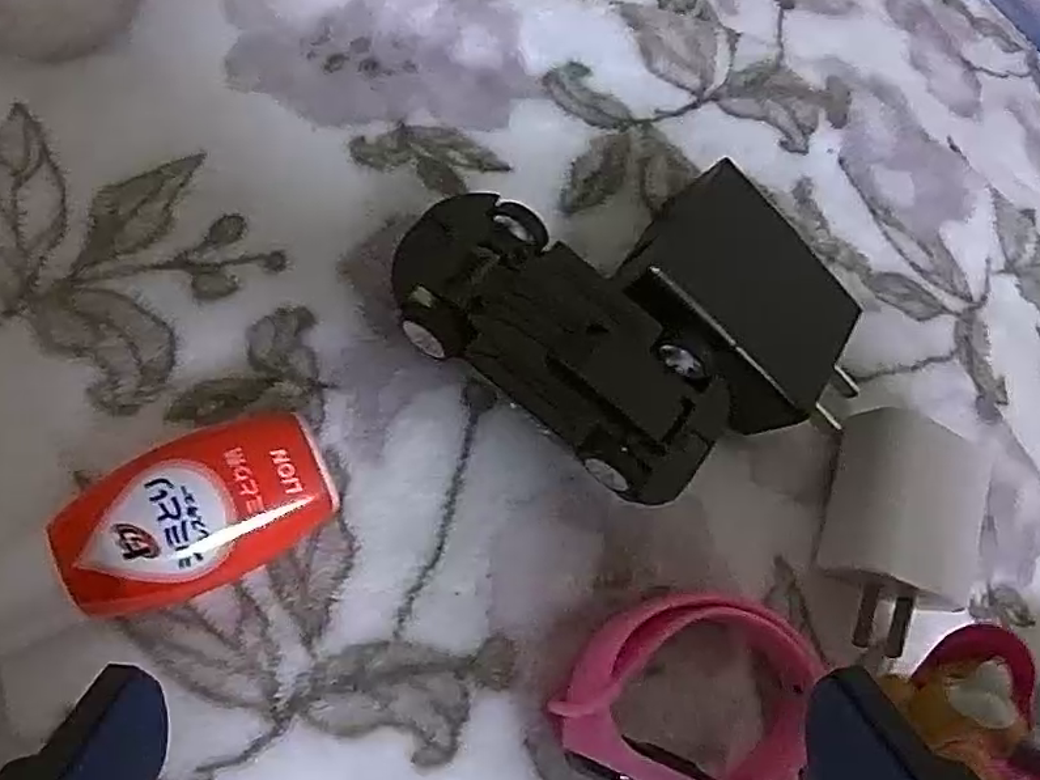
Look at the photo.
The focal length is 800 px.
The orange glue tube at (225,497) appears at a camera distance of 13.5 centimeters.
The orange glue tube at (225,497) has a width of 2.7 centimeters.
